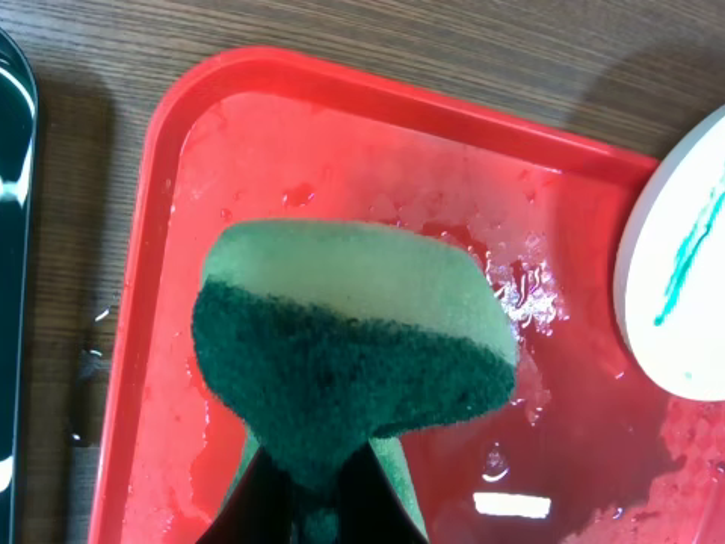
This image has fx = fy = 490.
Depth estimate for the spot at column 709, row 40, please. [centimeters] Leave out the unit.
28.2
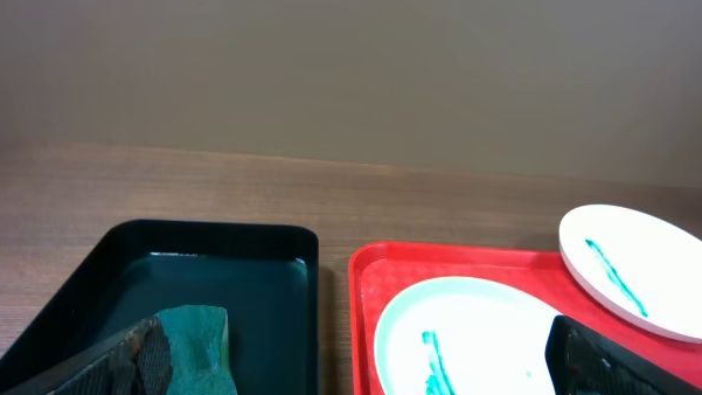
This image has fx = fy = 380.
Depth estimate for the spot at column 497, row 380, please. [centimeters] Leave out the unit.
28.1
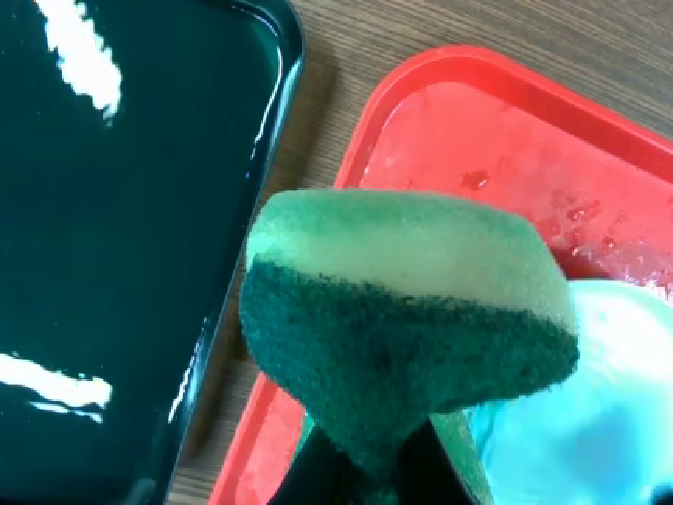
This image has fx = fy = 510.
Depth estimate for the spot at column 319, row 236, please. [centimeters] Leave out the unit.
7.0
